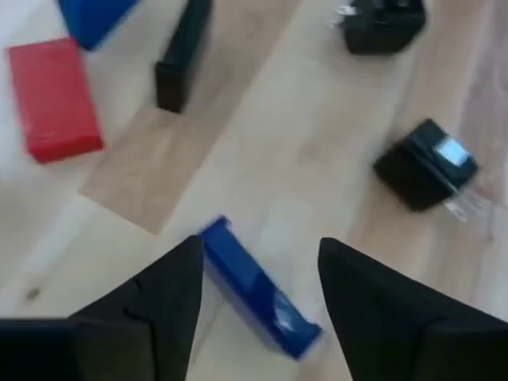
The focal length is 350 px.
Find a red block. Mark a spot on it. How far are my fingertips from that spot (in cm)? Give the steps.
Where the fingertips would meet: pixel (263, 251), depth ≈ 10.9 cm
Red block: pixel (61, 131), depth ≈ 16.4 cm
Forward = object depth − fingertip depth = 16.4 − 10.9 = 5.5 cm
Right of the fingertips ≈ -9.1 cm
Down from the fingertips ≈ -4.8 cm
Distance = √(forward² + right² + down²) = √(5.5² + (-9.1)² + (-4.8)²) = 11.7 cm
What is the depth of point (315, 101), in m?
0.21
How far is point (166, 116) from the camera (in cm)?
19.3
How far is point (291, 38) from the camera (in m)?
0.23
